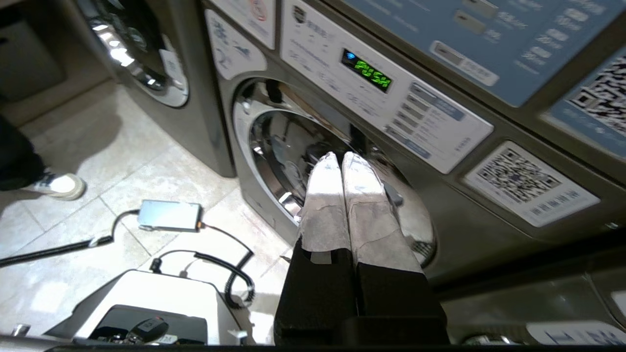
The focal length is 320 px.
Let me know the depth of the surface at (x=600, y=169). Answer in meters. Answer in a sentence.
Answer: The distance between the lens and the surface at (x=600, y=169) is 0.283 metres.
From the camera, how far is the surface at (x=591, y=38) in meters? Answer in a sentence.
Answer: The surface at (x=591, y=38) lies at roughly 0.219 metres from the camera.
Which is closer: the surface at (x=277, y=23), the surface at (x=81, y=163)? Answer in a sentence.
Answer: Of the surface at (x=277, y=23) and the surface at (x=81, y=163), nearest the camera position is the surface at (x=277, y=23).
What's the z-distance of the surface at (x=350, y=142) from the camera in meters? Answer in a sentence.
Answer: By my estimate, the surface at (x=350, y=142) is 0.520 metres from the camera.
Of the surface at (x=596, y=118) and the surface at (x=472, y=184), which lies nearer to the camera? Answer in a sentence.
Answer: Of the surface at (x=596, y=118) and the surface at (x=472, y=184), the one in front from the camera's view is the surface at (x=596, y=118).
